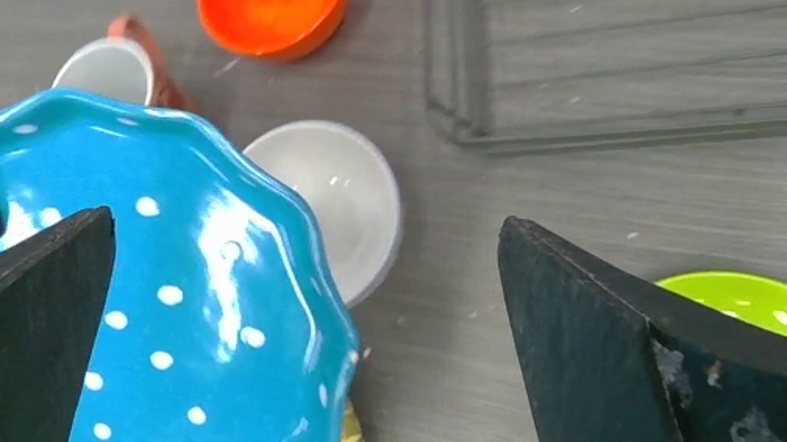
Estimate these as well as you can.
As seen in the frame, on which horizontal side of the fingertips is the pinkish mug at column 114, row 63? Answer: left
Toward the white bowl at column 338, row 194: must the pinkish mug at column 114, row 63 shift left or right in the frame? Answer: right
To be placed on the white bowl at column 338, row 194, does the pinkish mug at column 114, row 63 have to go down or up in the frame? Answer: down
